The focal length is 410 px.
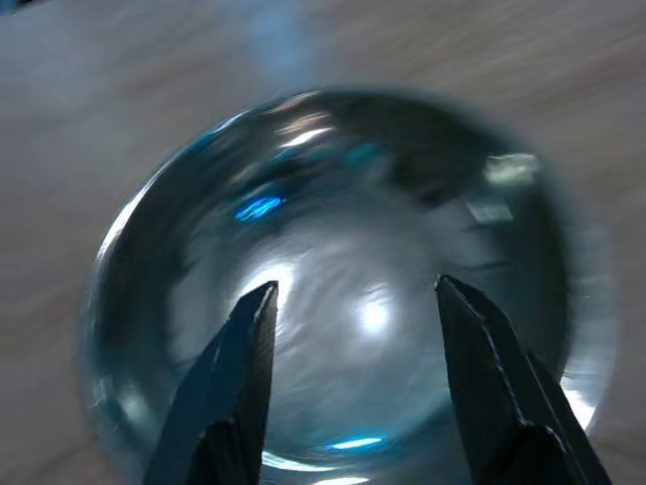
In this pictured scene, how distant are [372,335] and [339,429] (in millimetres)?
38

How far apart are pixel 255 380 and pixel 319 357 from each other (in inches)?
3.62

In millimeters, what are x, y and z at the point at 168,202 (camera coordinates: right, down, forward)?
(-73, -19, 191)

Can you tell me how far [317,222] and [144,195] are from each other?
0.080 meters

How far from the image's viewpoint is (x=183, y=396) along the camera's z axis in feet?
0.227

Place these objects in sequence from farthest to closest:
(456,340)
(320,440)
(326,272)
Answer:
(326,272), (320,440), (456,340)

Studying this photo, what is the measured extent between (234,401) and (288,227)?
5.44 inches

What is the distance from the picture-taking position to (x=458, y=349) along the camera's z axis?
8.8cm

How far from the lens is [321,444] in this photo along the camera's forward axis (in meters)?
0.147

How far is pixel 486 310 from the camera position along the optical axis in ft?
0.272

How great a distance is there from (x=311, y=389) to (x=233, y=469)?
94 millimetres

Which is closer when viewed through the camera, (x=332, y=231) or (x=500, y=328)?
(x=500, y=328)

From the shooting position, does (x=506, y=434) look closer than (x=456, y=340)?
Yes

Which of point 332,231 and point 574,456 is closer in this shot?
point 574,456

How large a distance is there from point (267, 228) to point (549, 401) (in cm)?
15.4

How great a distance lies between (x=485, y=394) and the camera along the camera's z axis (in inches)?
2.90

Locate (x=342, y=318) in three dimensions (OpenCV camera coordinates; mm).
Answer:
(7, 32, 174)

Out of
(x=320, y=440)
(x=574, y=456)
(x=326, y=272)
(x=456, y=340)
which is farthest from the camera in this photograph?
(x=326, y=272)

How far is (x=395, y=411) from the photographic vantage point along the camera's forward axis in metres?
0.152

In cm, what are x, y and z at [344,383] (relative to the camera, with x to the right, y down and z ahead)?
(0.7, 5.4, 16.0)

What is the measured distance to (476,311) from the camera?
0.083 meters

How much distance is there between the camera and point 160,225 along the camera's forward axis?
0.189 meters

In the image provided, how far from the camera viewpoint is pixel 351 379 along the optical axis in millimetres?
161
